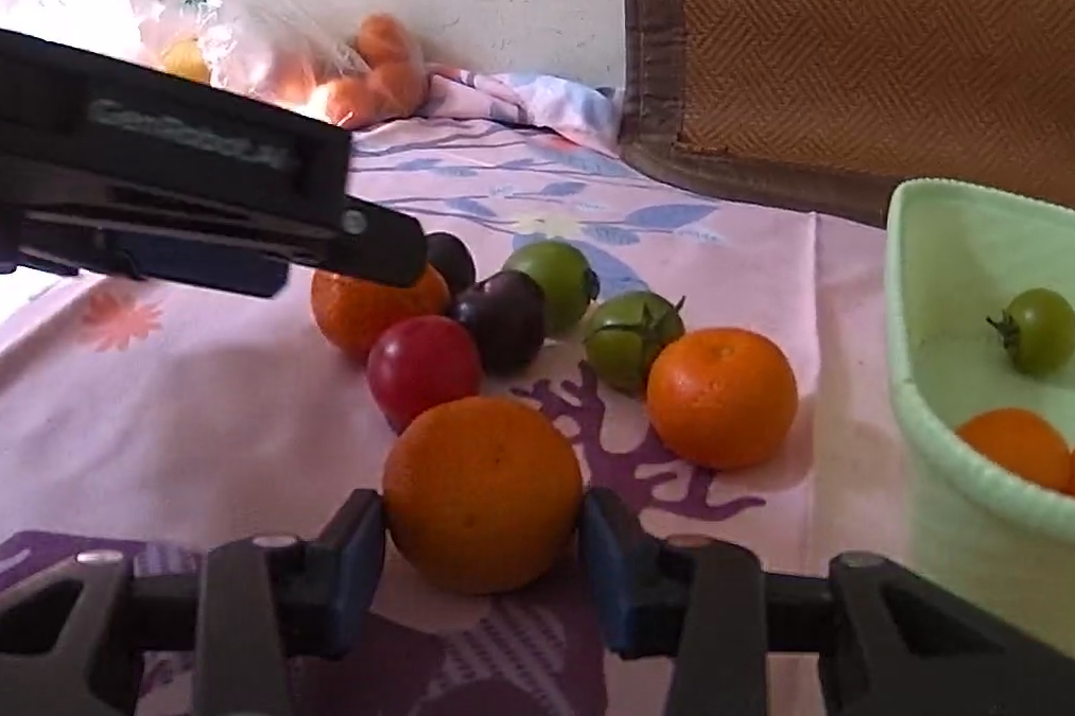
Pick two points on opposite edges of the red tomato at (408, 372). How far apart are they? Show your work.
Physical span: about 2.9 cm
Endpoints: (371, 391), (474, 340)
Span in pixels = sqrt((474 - 371)^2 + (391 - 340)^2) = 115 px
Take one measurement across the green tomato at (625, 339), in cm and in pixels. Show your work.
Physical span: about 2.7 cm
Endpoints: (598, 378), (657, 295)
Span in pixels = sqrt((657 - 598)^2 + (378 - 295)^2) = 102 px
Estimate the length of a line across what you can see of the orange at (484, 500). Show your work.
Physical span: about 3.4 cm
Endpoints: (465, 398), (501, 591)
Span in pixels = sqrt((501 - 465)^2 + (591 - 398)^2) = 196 px
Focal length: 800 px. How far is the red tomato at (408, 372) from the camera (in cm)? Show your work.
Depth = focal length * physical span / span in pixels = 800 * 2.9 / 115 = 20.2 cm
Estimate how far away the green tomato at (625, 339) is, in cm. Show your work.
Depth = focal length * physical span / span in pixels = 800 * 2.7 / 102 = 21.2 cm
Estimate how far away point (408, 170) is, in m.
0.380
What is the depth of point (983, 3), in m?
0.333
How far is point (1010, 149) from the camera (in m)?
0.360
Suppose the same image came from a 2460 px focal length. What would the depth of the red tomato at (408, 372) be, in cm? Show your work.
Depth = focal length * physical span / span in pixels = 2460 * 2.9 / 115 = 62.0 cm
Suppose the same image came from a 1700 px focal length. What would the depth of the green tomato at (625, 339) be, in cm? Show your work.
Depth = focal length * physical span / span in pixels = 1700 * 2.7 / 102 = 45.0 cm
